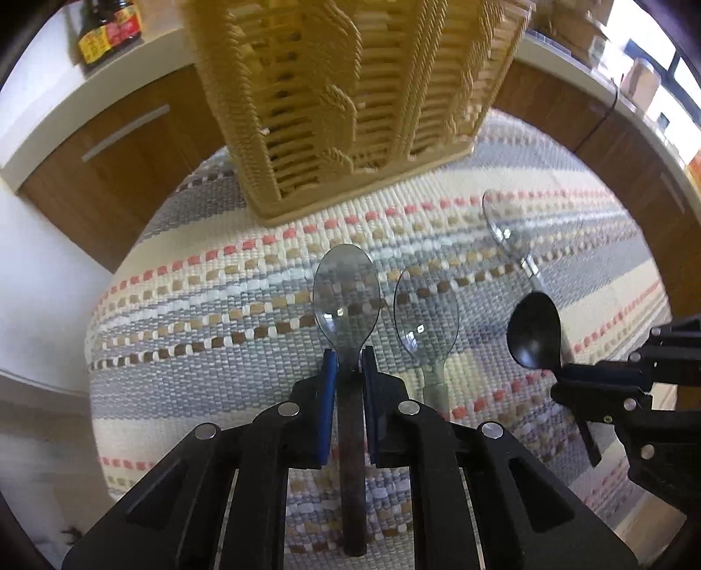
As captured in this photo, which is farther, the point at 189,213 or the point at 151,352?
the point at 189,213

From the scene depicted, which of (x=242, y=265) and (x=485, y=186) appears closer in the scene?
(x=242, y=265)

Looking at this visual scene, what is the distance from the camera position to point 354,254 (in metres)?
0.152

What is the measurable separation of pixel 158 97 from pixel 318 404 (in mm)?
335

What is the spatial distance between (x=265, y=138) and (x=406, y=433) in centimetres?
12.6

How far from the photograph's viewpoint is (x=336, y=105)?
0.324 ft

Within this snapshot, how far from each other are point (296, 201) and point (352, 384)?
0.105 m

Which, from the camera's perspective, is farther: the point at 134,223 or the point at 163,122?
the point at 134,223

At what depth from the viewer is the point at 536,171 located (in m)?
0.191

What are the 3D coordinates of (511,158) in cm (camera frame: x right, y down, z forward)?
(14.8, -12.3, 19.4)

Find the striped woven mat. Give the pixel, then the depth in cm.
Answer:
[197, 280], 14.5 cm

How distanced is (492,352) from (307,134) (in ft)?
0.485

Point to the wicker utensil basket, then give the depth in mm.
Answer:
(350, 96), 97 mm

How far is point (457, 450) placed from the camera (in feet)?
0.211

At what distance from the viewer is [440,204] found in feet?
0.553

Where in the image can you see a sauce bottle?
[109, 31]

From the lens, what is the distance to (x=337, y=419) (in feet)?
0.379

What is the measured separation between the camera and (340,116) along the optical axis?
106 millimetres

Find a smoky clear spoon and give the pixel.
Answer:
[345,291]

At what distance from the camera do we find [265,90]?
7.9cm

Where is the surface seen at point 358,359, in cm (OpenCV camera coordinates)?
(0.4, 3.2, 12.7)
